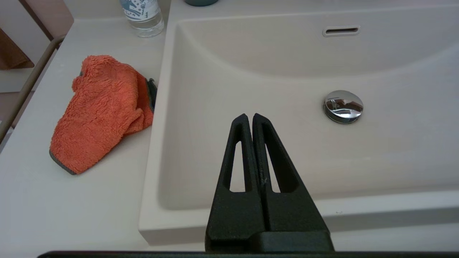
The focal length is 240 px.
the orange-red towel measured length (metres): 0.157
the chrome drain plug real width (metres): 0.067
d(the chrome drain plug, the basin) (metres): 0.183
